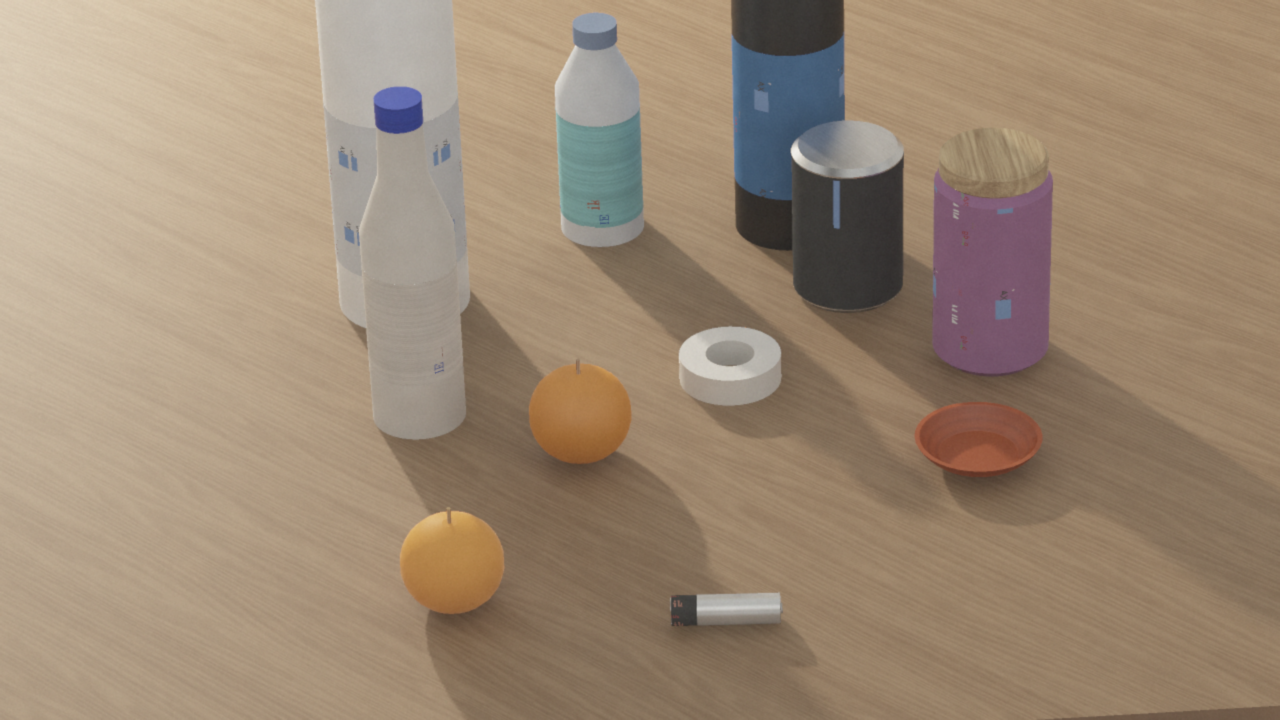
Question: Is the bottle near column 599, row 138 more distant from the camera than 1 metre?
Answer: yes

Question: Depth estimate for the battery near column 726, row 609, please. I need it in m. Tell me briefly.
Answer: 2.41 metres or so.

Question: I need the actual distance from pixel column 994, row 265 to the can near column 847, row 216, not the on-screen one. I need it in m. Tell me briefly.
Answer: Roughly 0.12 metres.

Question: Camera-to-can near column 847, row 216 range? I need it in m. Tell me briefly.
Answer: Roughly 2.67 metres from the viewpoint.

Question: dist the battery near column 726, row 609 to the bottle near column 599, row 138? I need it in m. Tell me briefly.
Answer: ~0.46 metres

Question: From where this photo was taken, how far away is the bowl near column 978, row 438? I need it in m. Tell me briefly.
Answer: About 2.57 metres from the camera.

